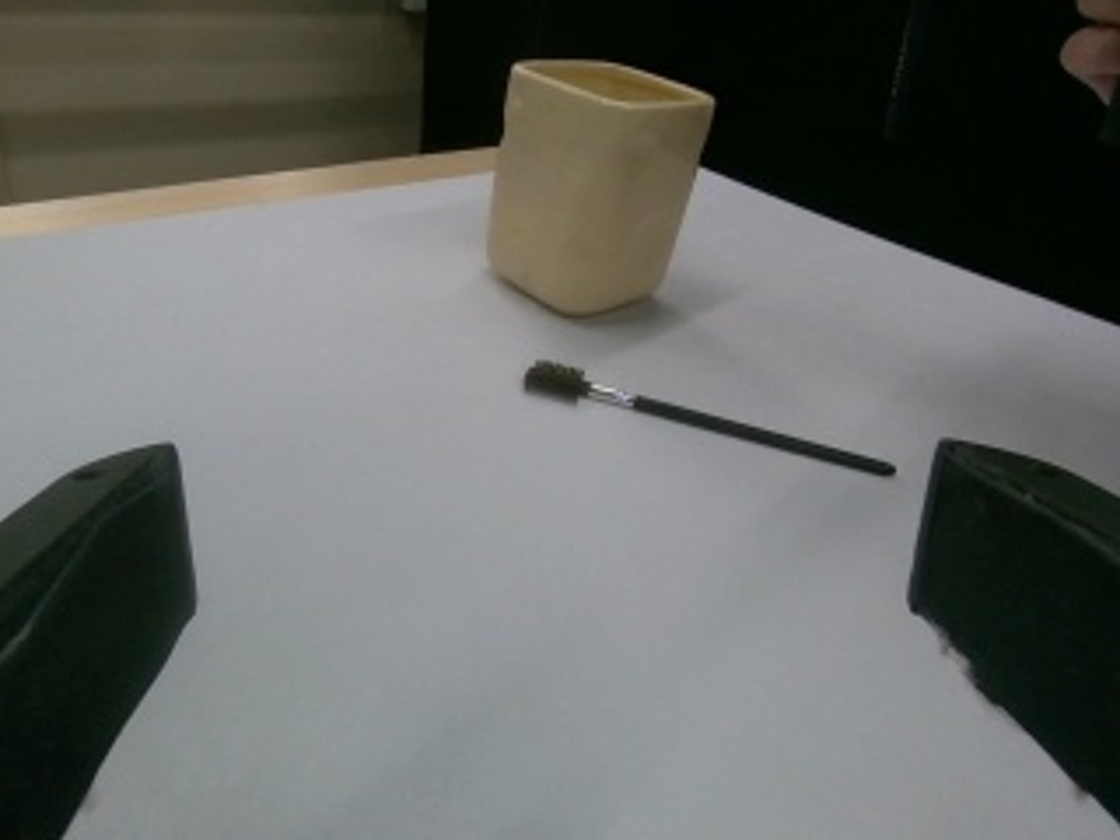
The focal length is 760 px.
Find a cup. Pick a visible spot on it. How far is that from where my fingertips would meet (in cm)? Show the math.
Where the fingertips would meet: at (541, 470), depth ≈ 11.4 cm
Cup: at (596, 183), depth ≈ 35.1 cm
Forward = object depth − fingertip depth = 35.1 − 11.4 = 23.7 cm
Right of the fingertips ≈ 4.6 cm
Down from the fingertips ≈ -11.7 cm
Straight-line distance = √(forward² + right² + down²) = √(23.7² + 4.6² + (-11.7)²) = 26.8 cm
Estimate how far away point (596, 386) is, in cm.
33.8
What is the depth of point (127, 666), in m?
0.07
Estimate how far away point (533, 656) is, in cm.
21.9
